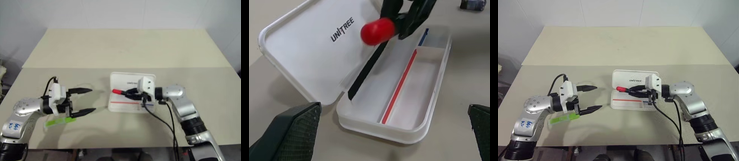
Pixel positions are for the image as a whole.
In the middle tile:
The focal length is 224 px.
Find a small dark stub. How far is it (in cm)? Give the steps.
Pixel: (472, 3)
Endpoints: (461, 3), (486, 4)
Size in pixels = √((486 − 461)² + (4 − 3)²) = 25 px
Real size ≈ 3.9 cm
Depth = focal length × real size ÷ size in pixels = 224 × 3.9 ÷ 25 = 34.9 cm
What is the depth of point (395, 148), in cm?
19.3
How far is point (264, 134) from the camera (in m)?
0.068
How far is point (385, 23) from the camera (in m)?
0.188
